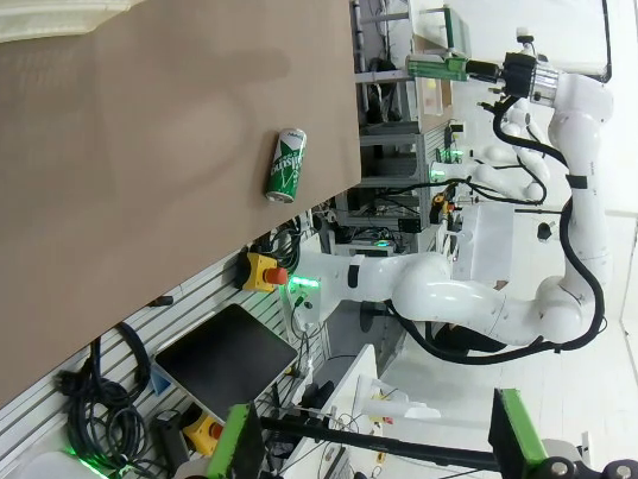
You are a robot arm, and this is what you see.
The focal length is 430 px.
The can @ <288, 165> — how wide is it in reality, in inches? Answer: 2.1 in
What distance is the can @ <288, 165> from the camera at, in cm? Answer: 73.1 cm
